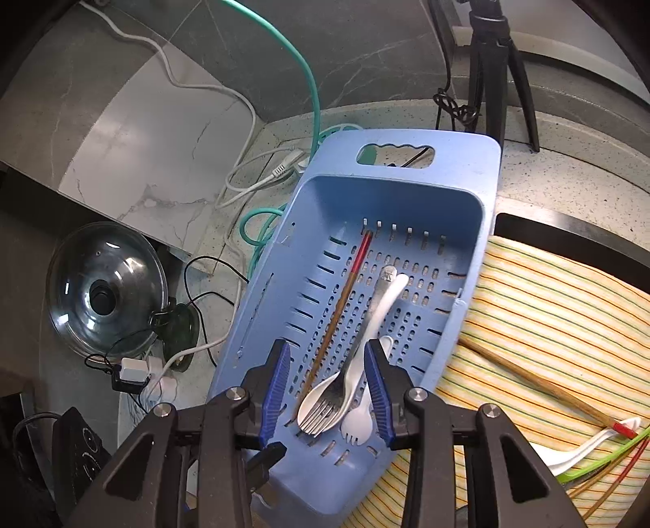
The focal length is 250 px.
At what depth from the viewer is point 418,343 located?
0.202 meters

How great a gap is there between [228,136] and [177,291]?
32.9cm

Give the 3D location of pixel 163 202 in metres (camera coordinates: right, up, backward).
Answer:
(-0.254, 0.125, -0.315)

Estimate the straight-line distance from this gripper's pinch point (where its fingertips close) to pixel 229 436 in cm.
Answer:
7.7

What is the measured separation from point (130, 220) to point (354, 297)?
338 millimetres

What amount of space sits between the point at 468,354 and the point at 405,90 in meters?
0.302

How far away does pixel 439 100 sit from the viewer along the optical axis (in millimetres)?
170

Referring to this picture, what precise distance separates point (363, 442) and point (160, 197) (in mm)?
417

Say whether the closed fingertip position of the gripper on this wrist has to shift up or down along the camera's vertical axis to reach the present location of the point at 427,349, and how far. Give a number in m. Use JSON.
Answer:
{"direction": "down", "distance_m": 0.020}

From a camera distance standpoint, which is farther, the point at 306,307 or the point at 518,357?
the point at 306,307

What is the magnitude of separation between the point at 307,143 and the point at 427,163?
221 mm

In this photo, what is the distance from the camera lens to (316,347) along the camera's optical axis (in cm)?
25.4

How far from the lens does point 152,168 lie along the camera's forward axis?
0.283 metres

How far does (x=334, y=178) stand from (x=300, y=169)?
0.375 feet

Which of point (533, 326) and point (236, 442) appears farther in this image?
point (533, 326)

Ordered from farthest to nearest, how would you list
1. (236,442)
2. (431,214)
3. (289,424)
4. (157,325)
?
(157,325)
(289,424)
(431,214)
(236,442)

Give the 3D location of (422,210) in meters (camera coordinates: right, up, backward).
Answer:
(0.081, 0.061, -0.195)

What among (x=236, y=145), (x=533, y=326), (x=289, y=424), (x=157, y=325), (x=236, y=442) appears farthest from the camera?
(x=157, y=325)

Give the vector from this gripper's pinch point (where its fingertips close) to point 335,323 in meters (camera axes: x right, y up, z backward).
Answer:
(0.008, -0.005, -0.119)

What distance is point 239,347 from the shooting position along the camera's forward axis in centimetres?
22.6

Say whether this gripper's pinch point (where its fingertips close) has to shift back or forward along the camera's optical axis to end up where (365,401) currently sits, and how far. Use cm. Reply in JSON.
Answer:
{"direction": "forward", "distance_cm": 7.9}

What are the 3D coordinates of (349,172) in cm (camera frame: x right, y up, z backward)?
(2.1, 9.7, -20.5)

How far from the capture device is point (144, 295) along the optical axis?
0.427 meters

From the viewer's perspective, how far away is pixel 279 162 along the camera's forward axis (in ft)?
1.373

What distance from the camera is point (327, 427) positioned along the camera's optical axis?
0.655ft

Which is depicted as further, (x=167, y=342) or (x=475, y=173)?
(x=167, y=342)

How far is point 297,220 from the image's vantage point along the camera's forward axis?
0.240 metres
